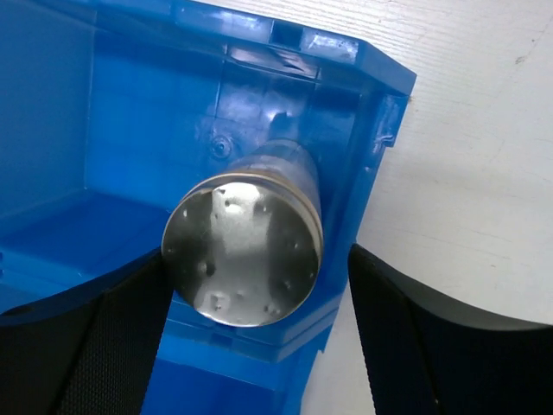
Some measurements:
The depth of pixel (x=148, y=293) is 4.5 in.
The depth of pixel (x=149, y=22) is 6.1 in.
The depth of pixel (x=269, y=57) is 7.4 in.
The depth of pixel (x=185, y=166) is 10.6 in.
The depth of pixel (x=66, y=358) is 2.8 in.
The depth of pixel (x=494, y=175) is 9.7 in.
